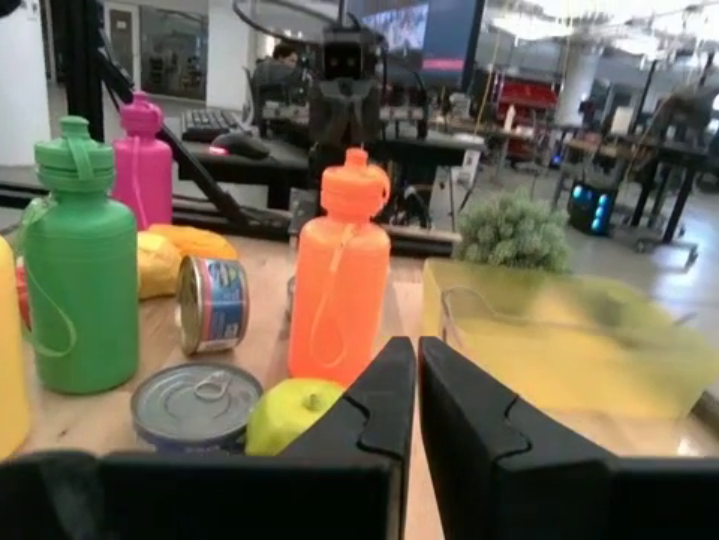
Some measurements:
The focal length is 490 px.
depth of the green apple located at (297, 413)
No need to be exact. Approx. 285 mm
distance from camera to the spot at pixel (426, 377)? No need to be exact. Approx. 91 mm
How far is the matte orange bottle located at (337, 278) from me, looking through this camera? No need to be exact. Approx. 345 mm
